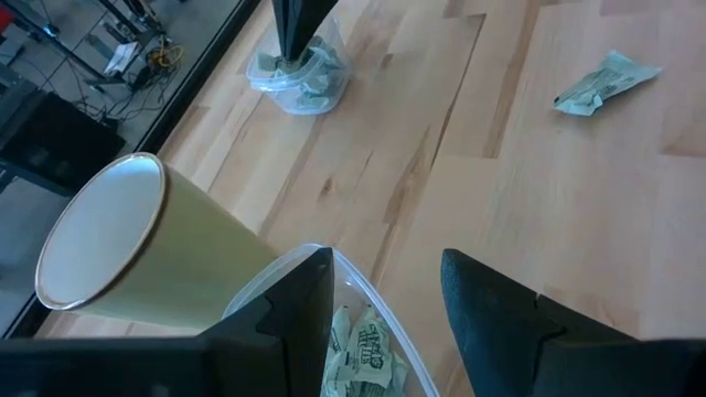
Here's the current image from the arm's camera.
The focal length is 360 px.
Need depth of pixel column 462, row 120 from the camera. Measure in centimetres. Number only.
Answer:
27.2
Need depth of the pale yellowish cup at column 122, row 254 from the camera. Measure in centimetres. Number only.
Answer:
18.7
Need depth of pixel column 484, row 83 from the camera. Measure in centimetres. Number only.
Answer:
28.1
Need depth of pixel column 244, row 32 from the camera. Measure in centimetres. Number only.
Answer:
50.5
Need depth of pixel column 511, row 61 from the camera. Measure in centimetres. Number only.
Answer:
28.0
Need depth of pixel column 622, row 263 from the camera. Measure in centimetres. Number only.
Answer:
18.5
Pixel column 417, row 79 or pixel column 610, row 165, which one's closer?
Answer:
pixel column 610, row 165
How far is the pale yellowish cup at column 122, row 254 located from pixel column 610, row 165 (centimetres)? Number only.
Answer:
28.0
